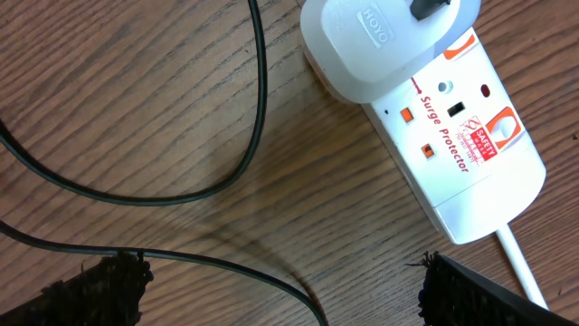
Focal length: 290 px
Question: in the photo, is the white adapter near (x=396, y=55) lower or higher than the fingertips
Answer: higher

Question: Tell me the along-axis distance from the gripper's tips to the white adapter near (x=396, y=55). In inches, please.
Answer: 1.8 in

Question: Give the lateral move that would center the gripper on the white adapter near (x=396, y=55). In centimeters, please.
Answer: right 4.2 cm

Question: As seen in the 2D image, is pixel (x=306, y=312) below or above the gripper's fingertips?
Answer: below

